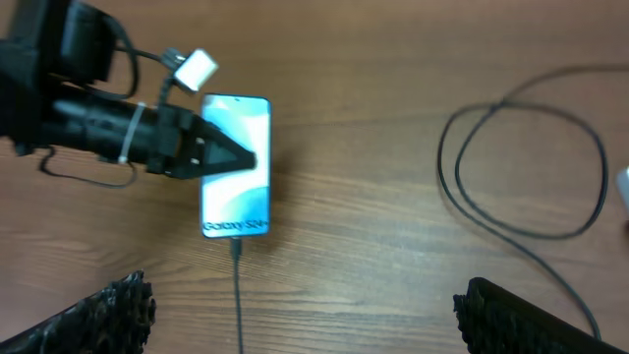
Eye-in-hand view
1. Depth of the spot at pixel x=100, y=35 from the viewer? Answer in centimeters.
about 28.0 centimeters
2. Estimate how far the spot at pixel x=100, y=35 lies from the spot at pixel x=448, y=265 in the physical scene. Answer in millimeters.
about 445 millimeters
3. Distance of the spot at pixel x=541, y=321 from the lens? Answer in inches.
about 2.6 inches
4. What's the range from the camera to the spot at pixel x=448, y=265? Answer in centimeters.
about 39.8 centimeters
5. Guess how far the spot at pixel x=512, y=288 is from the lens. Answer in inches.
about 14.7 inches
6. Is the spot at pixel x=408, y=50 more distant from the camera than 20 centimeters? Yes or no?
yes
